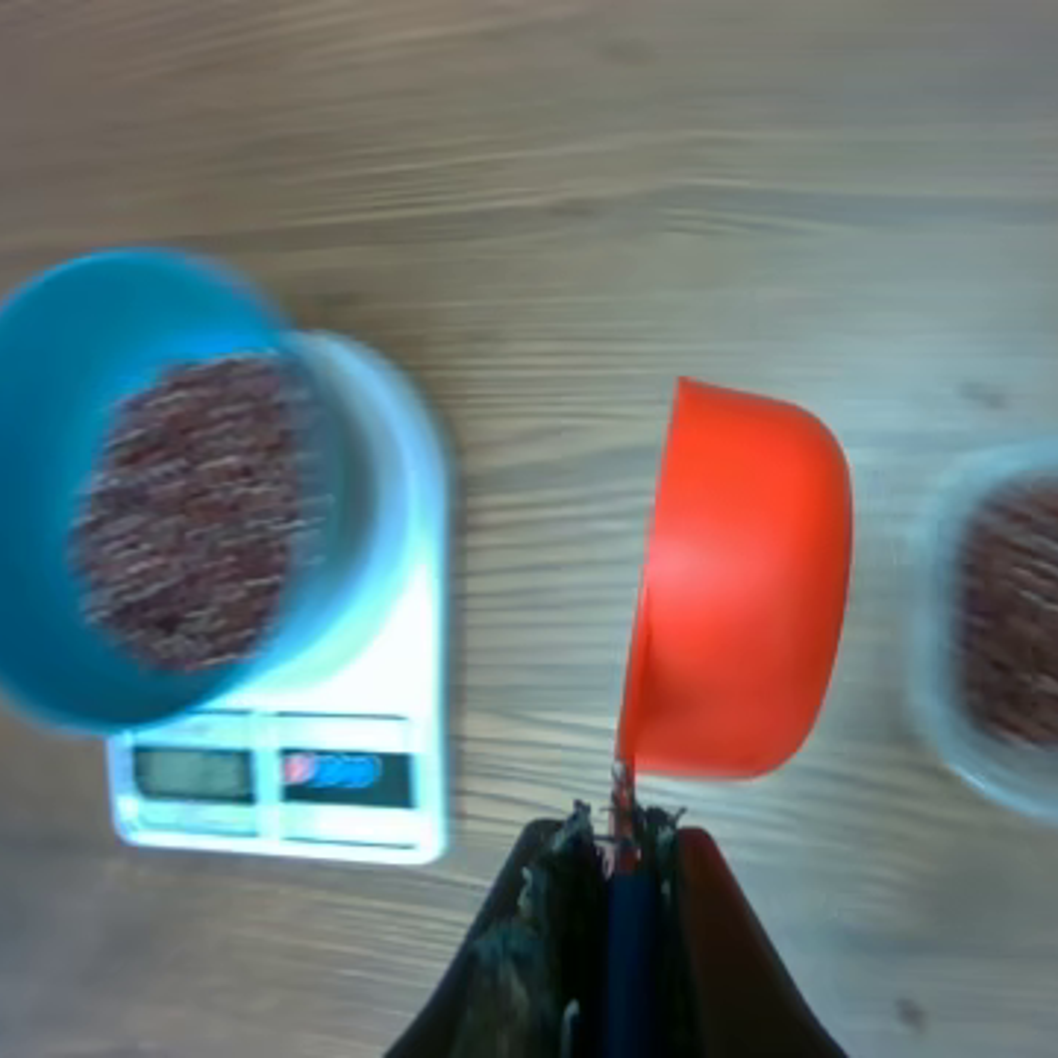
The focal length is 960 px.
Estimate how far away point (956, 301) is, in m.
0.367
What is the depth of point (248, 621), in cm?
36.9
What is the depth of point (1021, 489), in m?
0.324
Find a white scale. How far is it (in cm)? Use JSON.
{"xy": [298, 768], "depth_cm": 39.7}
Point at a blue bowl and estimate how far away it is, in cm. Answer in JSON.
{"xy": [130, 312], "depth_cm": 36.6}
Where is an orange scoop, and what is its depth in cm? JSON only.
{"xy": [750, 524], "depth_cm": 12.5}
